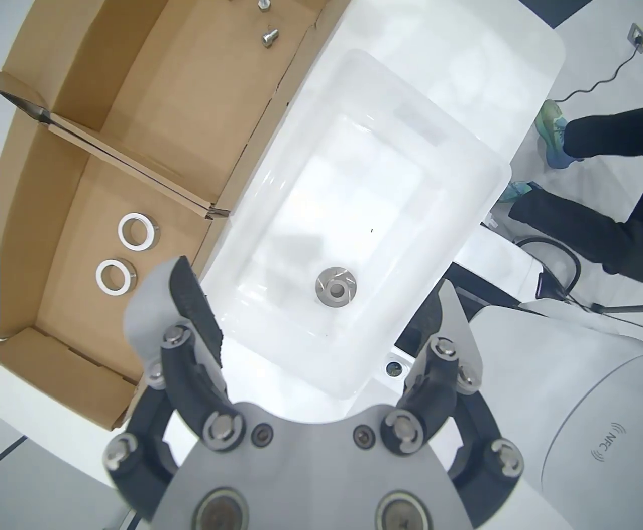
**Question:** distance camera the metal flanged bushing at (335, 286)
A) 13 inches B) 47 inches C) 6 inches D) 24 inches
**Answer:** A

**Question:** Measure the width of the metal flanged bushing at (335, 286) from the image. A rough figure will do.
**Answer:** 2 inches

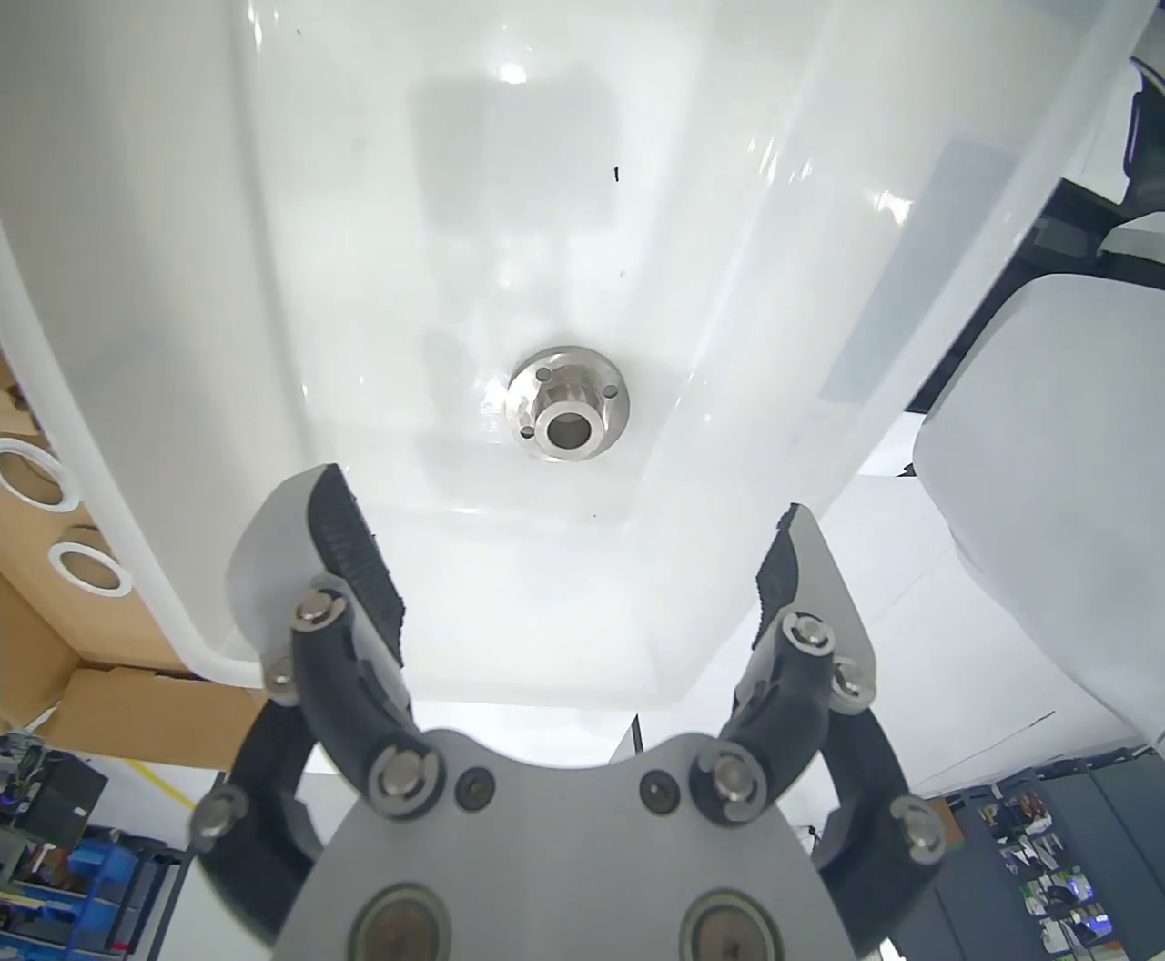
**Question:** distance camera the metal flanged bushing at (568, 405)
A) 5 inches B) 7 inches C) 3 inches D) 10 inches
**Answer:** B

